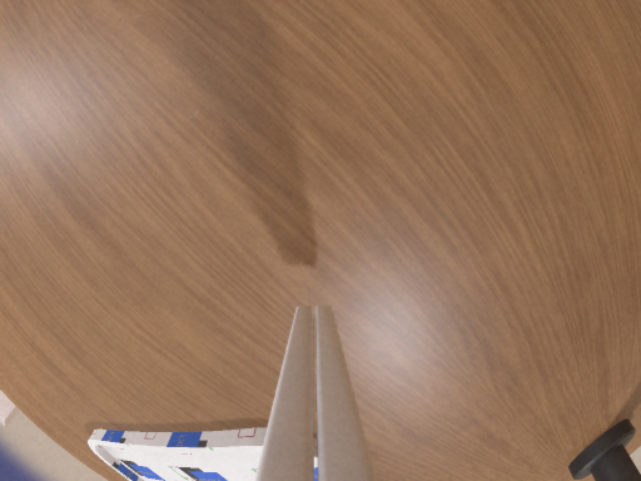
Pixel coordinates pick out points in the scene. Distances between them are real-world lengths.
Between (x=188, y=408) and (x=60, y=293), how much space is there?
0.282 ft

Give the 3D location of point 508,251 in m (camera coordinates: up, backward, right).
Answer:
(-0.004, -0.089, 0.065)

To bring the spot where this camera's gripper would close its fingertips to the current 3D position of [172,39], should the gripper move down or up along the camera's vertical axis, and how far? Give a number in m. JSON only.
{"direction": "up", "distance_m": 0.081}

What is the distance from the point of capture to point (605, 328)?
10.4 cm

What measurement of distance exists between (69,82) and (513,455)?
12.94 inches

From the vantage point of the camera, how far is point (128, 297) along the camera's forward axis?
101 mm

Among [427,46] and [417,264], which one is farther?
[417,264]

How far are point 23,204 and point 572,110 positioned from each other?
225 mm

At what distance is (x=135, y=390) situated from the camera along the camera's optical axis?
12.4cm

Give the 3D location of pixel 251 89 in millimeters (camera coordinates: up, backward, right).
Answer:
(42, -74, -19)

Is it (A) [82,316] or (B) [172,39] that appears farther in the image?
(A) [82,316]

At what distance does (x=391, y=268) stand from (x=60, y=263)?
0.453 feet

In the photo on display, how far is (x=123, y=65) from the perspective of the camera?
7.0 cm

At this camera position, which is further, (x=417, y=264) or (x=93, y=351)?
(x=93, y=351)

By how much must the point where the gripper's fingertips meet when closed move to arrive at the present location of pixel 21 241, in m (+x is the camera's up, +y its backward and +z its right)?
(0.021, -0.012, -0.145)

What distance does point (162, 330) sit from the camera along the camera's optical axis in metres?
0.106

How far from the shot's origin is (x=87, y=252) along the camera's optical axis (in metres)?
0.094

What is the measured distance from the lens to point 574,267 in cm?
9.1

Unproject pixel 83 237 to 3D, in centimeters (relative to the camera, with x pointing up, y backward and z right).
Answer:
(0.1, -9.2, -9.4)

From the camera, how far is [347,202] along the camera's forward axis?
3.36 inches

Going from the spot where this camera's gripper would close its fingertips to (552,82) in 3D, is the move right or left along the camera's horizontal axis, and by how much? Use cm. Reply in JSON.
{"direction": "right", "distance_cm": 7.8}

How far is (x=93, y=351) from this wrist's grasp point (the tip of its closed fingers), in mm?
125

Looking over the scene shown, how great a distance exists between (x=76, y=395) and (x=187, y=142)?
0.192 metres

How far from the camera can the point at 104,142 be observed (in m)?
0.079

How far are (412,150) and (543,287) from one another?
0.256 ft
